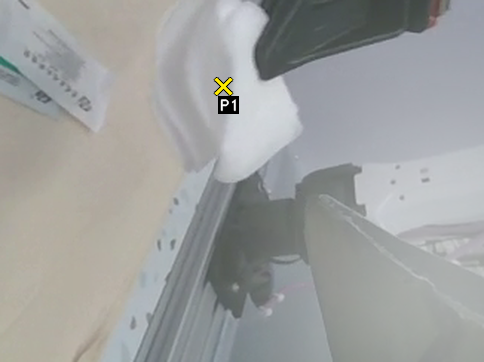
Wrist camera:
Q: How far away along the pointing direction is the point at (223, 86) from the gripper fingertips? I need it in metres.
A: approximately 0.065 m
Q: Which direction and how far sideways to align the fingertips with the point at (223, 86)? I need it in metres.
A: right 0.028 m
